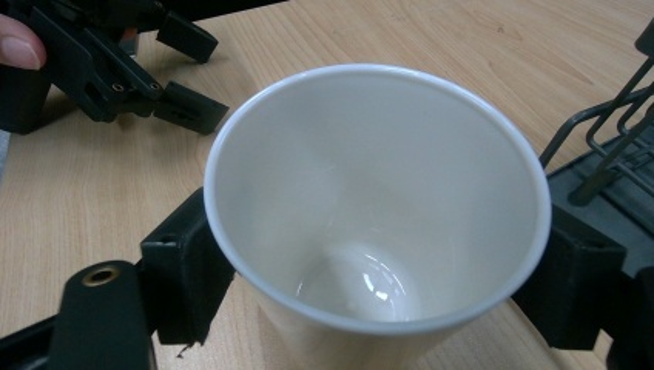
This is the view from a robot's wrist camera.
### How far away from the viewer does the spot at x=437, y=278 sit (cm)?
approx. 11 centimeters

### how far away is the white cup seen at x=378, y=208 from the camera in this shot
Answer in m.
approx. 0.13 meters

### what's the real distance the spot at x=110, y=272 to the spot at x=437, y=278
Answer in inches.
approx. 4 inches

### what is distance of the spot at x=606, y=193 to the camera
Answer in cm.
approx. 16 centimeters

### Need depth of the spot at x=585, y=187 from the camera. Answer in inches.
approx. 6 inches

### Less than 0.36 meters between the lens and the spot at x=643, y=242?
yes

